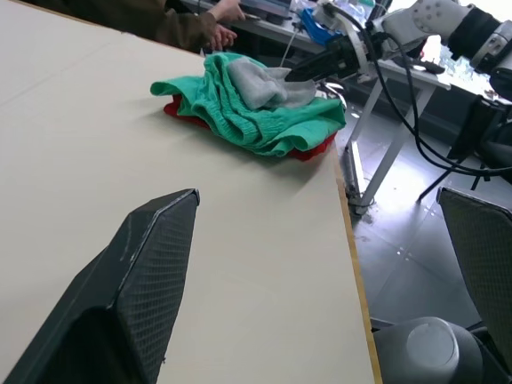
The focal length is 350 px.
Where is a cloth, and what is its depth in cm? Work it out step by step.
Position in the image: (261, 86)
Opposite edges: (230, 78), (311, 100)
Apparent size = √((311 − 230)² + (100 − 78)²) = 84 px
Real size ≈ 11.9 cm
Depth = focal length × real size ÷ apparent size = 350 × 11.9 ÷ 84 = 49.6 cm
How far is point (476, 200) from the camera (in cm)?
8.5
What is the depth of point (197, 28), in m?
0.899
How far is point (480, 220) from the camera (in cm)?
8.3
